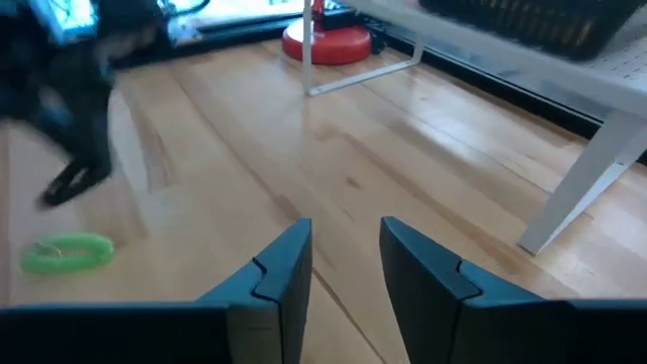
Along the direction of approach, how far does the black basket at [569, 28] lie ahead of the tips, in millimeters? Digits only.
99
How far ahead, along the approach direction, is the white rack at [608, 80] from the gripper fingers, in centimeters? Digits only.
8.2
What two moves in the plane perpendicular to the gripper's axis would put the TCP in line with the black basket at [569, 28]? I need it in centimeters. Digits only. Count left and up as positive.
-12.3, 7.1
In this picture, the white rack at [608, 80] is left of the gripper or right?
right
